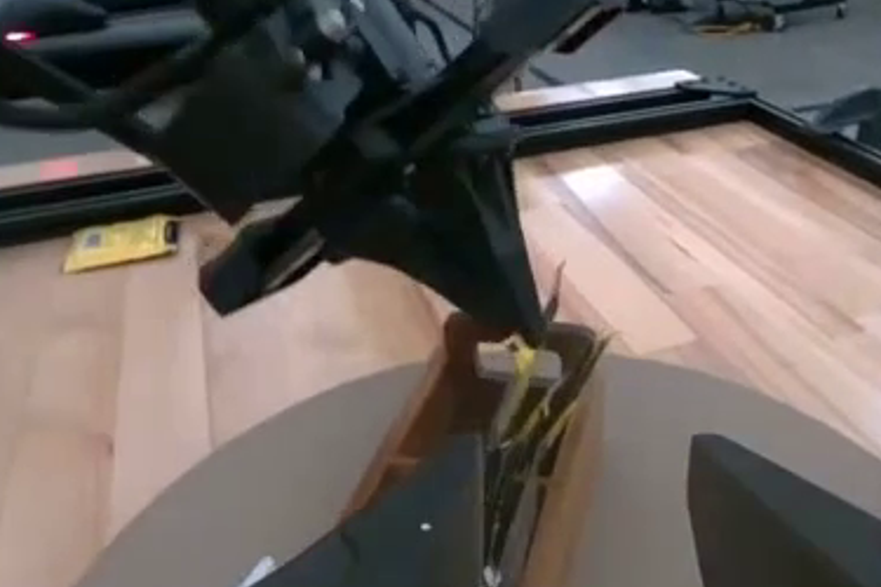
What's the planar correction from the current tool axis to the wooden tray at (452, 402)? Left 1.7in; down 3.9in.
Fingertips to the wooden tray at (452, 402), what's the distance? 10.0in.
